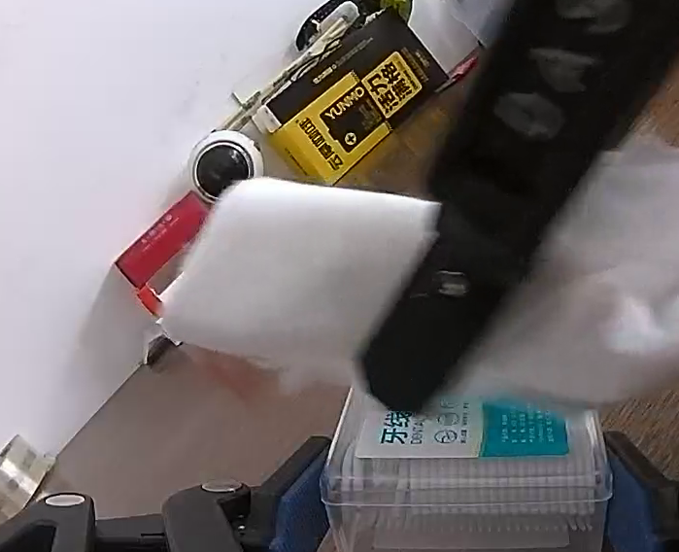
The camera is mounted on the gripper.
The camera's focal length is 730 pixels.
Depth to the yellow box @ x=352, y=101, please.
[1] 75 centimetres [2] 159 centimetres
[1]
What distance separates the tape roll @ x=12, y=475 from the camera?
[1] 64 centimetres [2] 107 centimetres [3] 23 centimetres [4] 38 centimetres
[1]
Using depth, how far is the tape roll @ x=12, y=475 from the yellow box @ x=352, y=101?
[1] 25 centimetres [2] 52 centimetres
[2]
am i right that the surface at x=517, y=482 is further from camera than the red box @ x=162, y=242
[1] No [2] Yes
[1]
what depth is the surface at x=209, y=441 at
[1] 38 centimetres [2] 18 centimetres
[1]
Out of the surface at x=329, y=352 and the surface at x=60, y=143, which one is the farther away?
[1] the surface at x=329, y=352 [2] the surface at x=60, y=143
[2]
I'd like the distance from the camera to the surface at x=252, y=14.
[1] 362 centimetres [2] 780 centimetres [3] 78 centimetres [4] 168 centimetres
[3]
